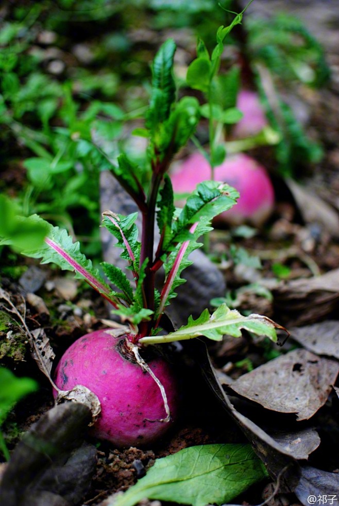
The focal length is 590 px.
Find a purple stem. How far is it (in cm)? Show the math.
Position in the image: (173, 274)
Opposite edges: (155, 327), (197, 221)
Size in the image = sqrt((197 - 155)^2 + (327 - 221)^2) = 114 px
True size ≈ 7.3 cm
Depth = focal length * true size / size in the image = 590 * 7.3 / 114 = 37.8 cm
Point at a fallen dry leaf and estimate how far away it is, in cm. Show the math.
Position in the image: (248, 427)
Opposite edges: (186, 342), (294, 486)
Size in the image = sqrt((294 - 186)^2 + (486 - 342)^2) = 180 px
True size ≈ 10.6 cm
Depth = focal length * true size / size in the image = 590 * 10.6 / 180 = 34.7 cm
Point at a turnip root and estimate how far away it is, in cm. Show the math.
Position in the image: (120, 388)
Opposite edges: (73, 343), (165, 432)
Size in the image = sqrt((165 - 73)^2 + (432 - 343)^2) = 128 px
True size ≈ 7.9 cm
Depth = focal length * true size / size in the image = 590 * 7.9 / 128 = 36.4 cm
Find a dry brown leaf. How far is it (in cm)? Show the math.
Position in the image: (290, 383)
Opposite edges: (234, 390), (336, 378)
Size in the image = sqrt((336 - 234)^2 + (390 - 378)^2) = 103 px
True size ≈ 7.0 cm
Depth = focal length * true size / size in the image = 590 * 7.0 / 103 = 40.1 cm
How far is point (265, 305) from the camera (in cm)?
48.3
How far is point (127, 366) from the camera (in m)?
0.367
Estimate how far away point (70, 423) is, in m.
0.337
